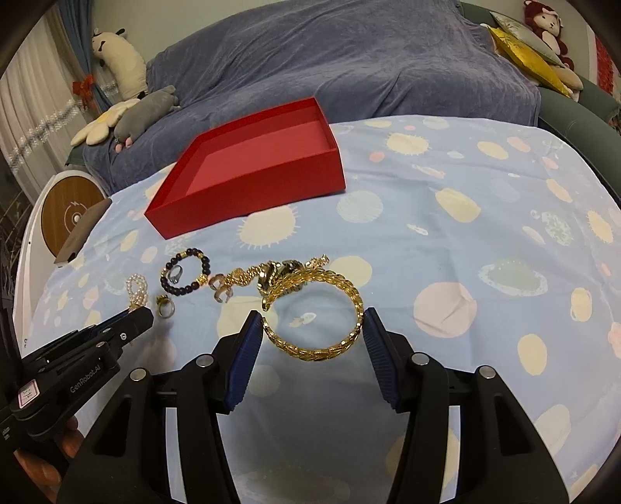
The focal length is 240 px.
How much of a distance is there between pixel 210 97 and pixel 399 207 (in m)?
1.202

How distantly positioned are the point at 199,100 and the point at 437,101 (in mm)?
1101

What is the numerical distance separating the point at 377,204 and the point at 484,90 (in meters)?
0.868

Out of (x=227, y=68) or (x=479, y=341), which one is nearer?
(x=479, y=341)

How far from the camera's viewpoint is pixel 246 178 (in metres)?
0.226

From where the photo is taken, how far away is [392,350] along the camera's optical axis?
3.17 inches

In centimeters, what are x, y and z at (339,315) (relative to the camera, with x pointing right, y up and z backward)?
(2.0, -4.6, -16.6)

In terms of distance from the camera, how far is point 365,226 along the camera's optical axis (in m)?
0.215

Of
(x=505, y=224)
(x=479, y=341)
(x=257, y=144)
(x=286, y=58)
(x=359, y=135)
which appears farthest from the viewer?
(x=286, y=58)

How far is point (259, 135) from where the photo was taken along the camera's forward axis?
0.406 m

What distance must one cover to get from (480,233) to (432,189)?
0.070 m

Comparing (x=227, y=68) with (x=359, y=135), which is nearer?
(x=359, y=135)

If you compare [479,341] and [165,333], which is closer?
[479,341]

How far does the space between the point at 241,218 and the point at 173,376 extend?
0.698 ft

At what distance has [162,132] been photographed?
0.807 m

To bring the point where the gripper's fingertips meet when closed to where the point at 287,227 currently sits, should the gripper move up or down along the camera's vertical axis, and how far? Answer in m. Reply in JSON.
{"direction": "up", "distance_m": 0.061}

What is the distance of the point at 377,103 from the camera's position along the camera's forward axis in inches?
26.42

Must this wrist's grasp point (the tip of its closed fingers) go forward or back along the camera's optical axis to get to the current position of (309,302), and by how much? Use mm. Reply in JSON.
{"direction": "forward", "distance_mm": 49}

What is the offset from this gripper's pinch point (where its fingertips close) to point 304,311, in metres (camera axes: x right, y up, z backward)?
(-0.006, -0.008, -0.045)

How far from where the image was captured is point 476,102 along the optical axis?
589 millimetres

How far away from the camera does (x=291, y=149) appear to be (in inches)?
13.39

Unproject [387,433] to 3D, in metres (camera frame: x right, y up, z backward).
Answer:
(0.046, -0.108, -0.107)

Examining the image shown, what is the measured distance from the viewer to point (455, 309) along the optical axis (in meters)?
0.145

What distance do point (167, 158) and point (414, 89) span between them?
39.77 inches

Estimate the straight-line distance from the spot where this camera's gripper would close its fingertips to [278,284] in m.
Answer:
0.032

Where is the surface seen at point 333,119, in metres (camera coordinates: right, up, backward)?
(0.075, 0.450, -0.724)

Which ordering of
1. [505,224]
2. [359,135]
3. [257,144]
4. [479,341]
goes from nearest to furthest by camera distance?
[479,341] < [505,224] < [359,135] < [257,144]
